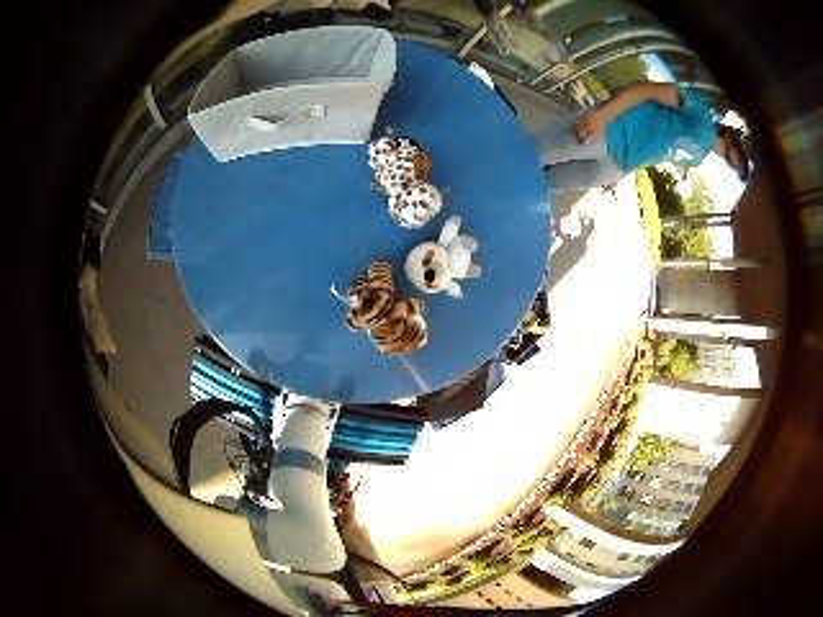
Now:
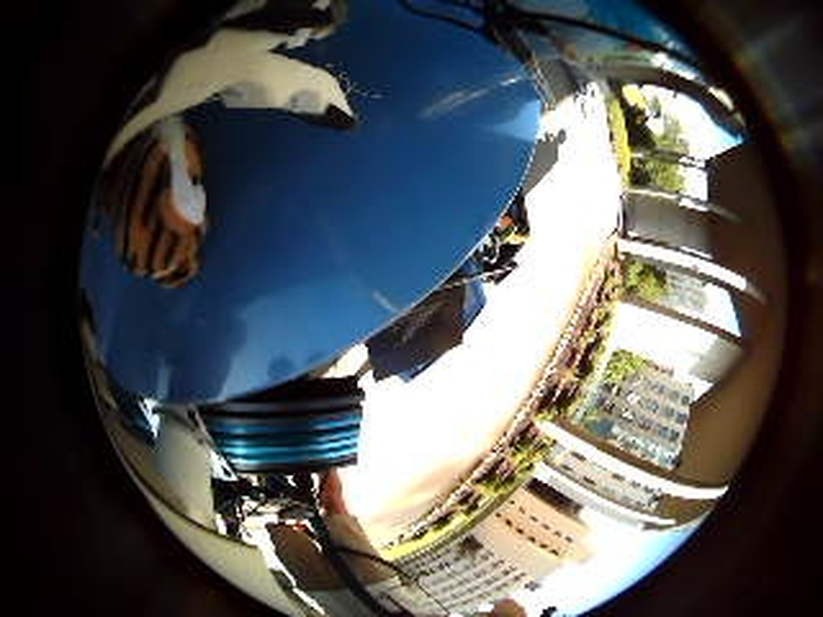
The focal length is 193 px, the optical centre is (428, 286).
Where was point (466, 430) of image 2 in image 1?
[470, 501]
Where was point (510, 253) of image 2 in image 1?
[532, 340]
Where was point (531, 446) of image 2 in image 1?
[535, 530]
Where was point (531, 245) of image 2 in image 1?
[557, 331]
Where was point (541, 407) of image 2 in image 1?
[553, 492]
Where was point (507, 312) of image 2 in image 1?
[529, 390]
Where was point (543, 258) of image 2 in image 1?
[566, 343]
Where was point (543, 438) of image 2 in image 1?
[551, 524]
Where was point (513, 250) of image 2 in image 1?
[535, 338]
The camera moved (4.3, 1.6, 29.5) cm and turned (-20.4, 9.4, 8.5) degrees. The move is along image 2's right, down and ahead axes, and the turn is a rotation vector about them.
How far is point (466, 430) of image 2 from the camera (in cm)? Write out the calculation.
Same point in image 1: (470, 501)
Lens distortion: too large to triangulate
Depth by eye ~ 226.8 cm
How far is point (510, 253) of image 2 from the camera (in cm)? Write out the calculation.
Same point in image 1: (532, 340)
Lens distortion: too large to triangulate
Depth by eye ~ 110.7 cm
